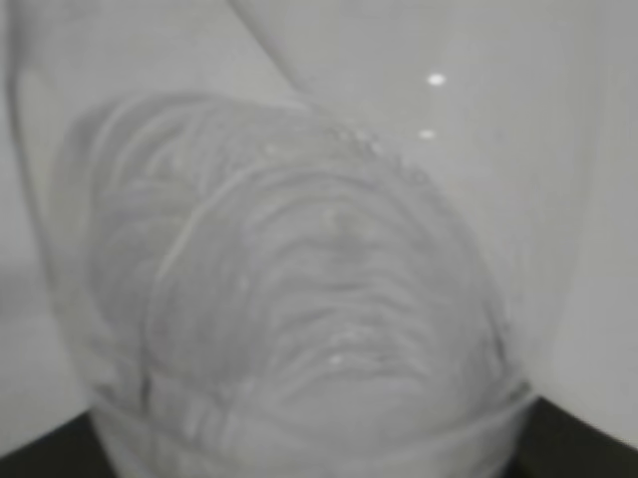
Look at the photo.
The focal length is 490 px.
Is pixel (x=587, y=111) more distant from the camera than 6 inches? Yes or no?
Yes

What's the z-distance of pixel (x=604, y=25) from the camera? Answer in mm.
339 millimetres

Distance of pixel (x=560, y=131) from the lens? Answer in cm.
35.5 centimetres

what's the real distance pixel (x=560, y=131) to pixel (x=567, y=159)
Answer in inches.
0.8 inches

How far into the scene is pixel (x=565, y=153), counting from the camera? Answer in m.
0.355 metres

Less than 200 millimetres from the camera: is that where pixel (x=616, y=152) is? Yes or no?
No

